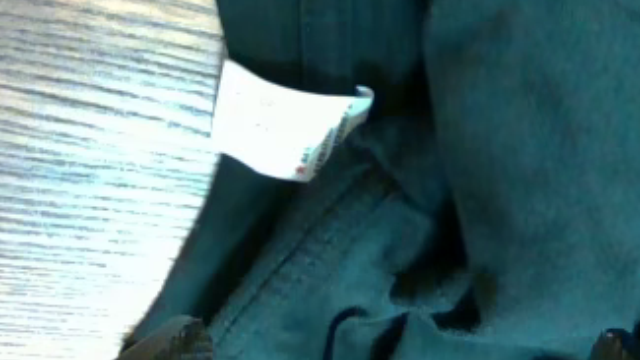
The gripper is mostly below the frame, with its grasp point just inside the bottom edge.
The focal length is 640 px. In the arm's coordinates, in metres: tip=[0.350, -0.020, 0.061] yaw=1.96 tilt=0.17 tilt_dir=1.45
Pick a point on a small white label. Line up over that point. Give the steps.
Small white label: at (280, 126)
Spot straight below the gripper: (359, 131)
Gap right in the image ≈ -0.019 m
Gap up in the image ≈ 0.002 m
Image right, in the arm's axes = (cos(yaw), sin(yaw)) = (cos(1.96), sin(1.96)) = (-0.379, 0.925)
Image up, in the arm's axes = (-sin(yaw), cos(yaw)) = (-0.925, -0.379)
Move = gap right · image right + gap up · image up = -0.019 · (-0.379, 0.925) + 0.002 · (-0.925, -0.379) = (0.005, -0.018) m
Target = tip + move = (0.350, -0.020) + (0.005, -0.018) = (0.355, -0.038) m
Length of the move = √(0.005² + (-0.018)²) = 0.019 m
Already lined up (within 0.02 m)? 0.019 < 0.02, so yes
